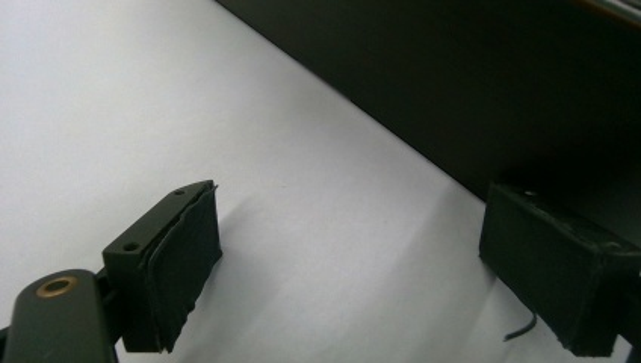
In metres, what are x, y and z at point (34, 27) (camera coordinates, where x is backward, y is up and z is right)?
(-0.152, 0.071, -0.133)

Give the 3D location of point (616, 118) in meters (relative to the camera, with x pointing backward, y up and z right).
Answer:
(-0.063, 0.012, 0.058)

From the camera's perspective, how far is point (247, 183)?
0.333ft

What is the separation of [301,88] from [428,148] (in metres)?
0.055

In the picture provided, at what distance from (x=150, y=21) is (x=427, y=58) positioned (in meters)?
0.132

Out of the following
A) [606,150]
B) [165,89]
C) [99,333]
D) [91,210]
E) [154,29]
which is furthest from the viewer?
[154,29]

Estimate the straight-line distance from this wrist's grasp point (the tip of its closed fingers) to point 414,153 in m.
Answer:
0.028

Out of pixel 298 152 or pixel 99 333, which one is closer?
pixel 99 333

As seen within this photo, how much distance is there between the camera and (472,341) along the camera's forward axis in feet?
0.264

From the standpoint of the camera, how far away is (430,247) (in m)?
0.091

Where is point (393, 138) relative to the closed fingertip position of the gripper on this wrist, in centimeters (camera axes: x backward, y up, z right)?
(-0.5, 2.2, 1.6)

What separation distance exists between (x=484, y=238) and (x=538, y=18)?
5.2cm

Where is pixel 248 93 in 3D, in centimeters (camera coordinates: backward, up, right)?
(-12.9, 3.5, -2.8)

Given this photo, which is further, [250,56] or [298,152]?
[250,56]

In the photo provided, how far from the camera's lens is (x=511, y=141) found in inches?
3.30

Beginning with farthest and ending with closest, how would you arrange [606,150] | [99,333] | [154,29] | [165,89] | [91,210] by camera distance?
[154,29] > [165,89] > [91,210] > [606,150] > [99,333]

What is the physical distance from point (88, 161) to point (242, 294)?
6.9 cm

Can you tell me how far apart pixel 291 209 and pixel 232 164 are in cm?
2.5

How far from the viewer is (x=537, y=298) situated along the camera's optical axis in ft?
0.227

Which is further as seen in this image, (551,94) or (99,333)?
(551,94)

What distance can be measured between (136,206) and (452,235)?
0.308 ft

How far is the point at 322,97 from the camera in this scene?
5.02 inches

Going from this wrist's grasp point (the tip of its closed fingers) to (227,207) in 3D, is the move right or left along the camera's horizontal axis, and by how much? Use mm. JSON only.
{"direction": "left", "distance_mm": 38}

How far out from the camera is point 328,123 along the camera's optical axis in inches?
4.79

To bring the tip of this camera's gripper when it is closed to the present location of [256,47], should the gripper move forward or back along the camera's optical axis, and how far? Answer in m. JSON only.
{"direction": "forward", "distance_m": 0.029}

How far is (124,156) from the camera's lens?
0.350ft

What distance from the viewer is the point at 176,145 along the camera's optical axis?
0.356ft
